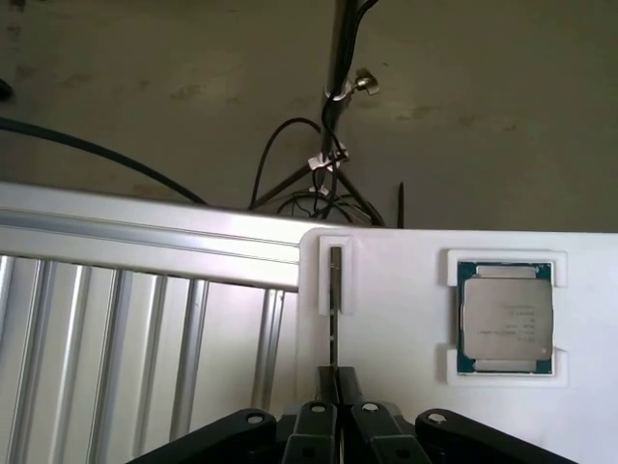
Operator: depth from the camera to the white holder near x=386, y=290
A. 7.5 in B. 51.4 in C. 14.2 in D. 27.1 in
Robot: A
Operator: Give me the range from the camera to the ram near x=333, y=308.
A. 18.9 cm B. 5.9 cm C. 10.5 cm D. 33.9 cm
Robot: A
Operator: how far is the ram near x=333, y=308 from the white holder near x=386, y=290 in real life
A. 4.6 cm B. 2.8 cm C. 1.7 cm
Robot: B
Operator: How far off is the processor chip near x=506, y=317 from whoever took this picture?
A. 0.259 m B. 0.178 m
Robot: B
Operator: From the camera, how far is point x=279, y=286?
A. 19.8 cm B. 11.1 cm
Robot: A
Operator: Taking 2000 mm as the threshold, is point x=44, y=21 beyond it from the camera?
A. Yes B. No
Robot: B
